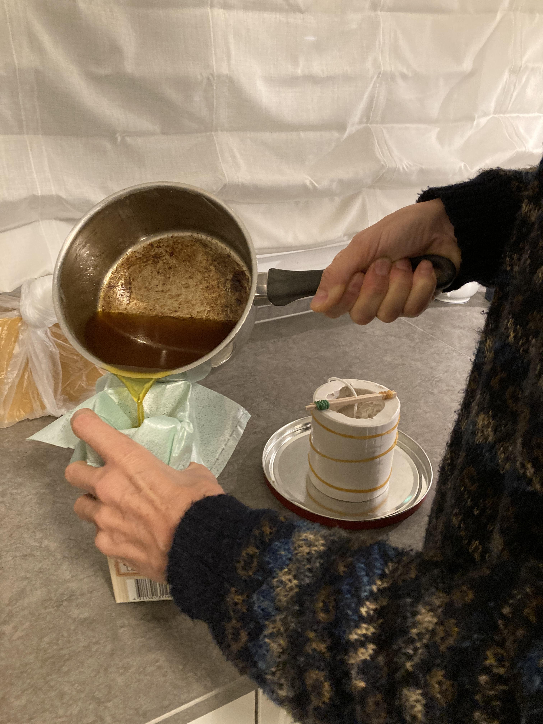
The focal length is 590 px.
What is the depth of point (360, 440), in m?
0.523
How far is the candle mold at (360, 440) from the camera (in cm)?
56.3
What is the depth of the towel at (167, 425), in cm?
44.2
